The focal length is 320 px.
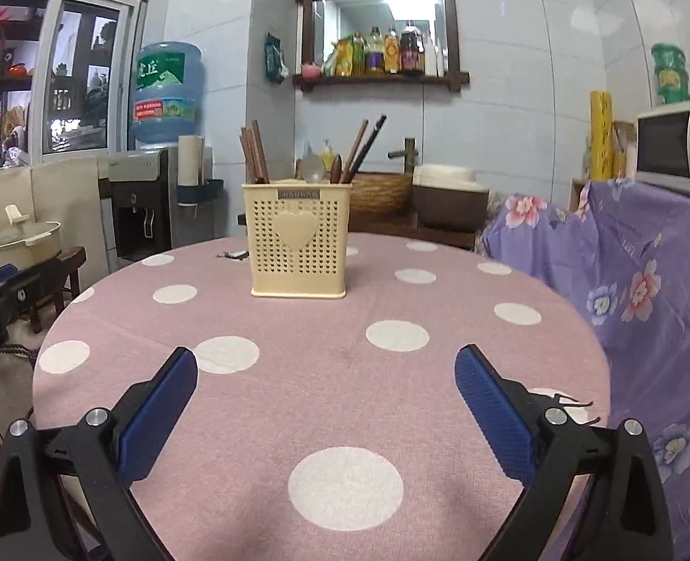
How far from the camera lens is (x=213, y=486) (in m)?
0.16

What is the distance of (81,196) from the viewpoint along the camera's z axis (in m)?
0.86

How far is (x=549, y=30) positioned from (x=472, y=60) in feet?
1.44

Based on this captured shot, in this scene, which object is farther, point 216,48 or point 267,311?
point 216,48

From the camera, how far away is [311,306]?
0.42m

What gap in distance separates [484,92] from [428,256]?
949 millimetres

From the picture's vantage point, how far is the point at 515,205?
84.9cm

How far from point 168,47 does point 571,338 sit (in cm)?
133.2

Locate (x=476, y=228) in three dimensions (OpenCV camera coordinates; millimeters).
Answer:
(386, -148, 886)

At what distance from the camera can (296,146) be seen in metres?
1.41

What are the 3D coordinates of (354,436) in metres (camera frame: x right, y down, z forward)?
(0.008, 0.115, 0.218)

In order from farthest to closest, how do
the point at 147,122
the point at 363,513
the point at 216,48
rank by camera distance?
the point at 216,48
the point at 147,122
the point at 363,513

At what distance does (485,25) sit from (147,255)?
1.69 m

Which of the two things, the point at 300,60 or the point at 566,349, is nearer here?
the point at 566,349

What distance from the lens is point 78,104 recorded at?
31.76 inches

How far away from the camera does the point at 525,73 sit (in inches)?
39.55

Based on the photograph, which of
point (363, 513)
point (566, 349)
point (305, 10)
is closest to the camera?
point (363, 513)

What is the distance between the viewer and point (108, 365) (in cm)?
25.6

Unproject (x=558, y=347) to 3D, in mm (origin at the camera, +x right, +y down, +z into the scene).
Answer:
(255, 84, 318)

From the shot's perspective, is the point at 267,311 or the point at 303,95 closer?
the point at 267,311

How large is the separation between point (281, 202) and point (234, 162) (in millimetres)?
841

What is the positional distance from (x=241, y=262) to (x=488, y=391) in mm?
552

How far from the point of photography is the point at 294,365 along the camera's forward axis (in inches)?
11.79
